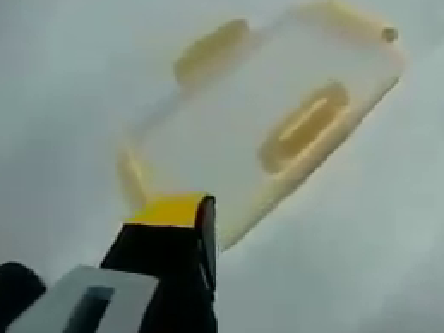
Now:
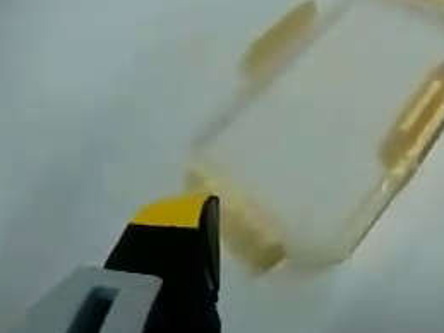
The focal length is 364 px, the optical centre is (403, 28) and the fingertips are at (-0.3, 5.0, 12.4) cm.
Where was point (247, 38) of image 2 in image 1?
[182, 48]
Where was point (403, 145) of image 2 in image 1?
[285, 153]
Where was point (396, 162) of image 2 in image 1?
[279, 168]
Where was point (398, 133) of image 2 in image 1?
[277, 142]
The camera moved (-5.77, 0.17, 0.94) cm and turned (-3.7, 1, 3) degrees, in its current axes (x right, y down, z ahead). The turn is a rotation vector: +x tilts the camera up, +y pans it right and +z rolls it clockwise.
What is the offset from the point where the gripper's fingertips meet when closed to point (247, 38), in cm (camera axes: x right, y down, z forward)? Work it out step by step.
Match in image 1: (182, 48)
Lens distortion: too large to triangulate
Estimated depth ≈ 23.7 cm
Right of the camera ≈ -10.8 cm
Down from the camera ≈ 0.7 cm
Offset = (right, down, depth) - fingertips = (-10.8, 0.7, 23.7) - (-0.3, 5.0, 12.4) = (-10.5, -4.3, 11.3) cm
Between the fingers? no
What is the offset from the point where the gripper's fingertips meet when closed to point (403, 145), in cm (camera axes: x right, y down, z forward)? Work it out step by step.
Match in image 1: (285, 153)
Lens distortion: too large to triangulate
Estimated depth ≈ 15.4 cm
Right of the camera = (x - centre x) · depth / focal length = (403 - 403) · 15.4 / 364 = 0.0 cm
Down from the camera = (y - centre y) · depth / focal length = (145 - 28) · 15.4 / 364 = 5.0 cm
Offset = (right, down, depth) - fingertips = (0.0, 5.0, 15.4) - (-0.3, 5.0, 12.4) = (0.3, 0.0, 3.0) cm
Between the fingers? no
